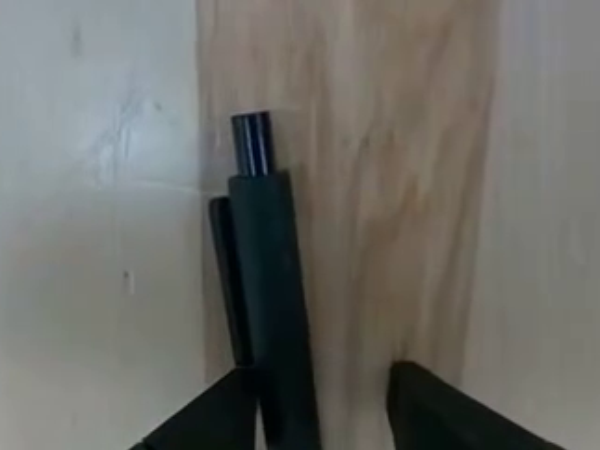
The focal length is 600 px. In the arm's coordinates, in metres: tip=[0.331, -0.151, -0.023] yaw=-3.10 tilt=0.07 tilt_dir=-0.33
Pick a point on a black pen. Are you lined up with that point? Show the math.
Black pen: at (279, 324)
Going straight down, the gripper lands at: (329, 398)
Offset right in the image: about -0.007 m
Offset up in the image: about 0.022 m
Image right, in the arm's axes = (cos(yaw), sin(yaw)) = (cos(-3.10), sin(-3.10)) = (-0.999, -0.042)
Image up, in the arm's axes = (-sin(yaw), cos(yaw)) = (0.042, -0.999)
Move = offset right * image right + offset up * image up = -0.007 * (-0.999, -0.042) + 0.022 * (0.042, -0.999) = (0.008, -0.022) m
Goal = tip + move = (0.331, -0.151) + (0.008, -0.022) = (0.339, -0.173) m
Distance to move = sqrt(0.008^2 + (-0.022)^2) = 0.023 m
Lined up (within 0.02 m)? 0.023 >= 0.02, so no
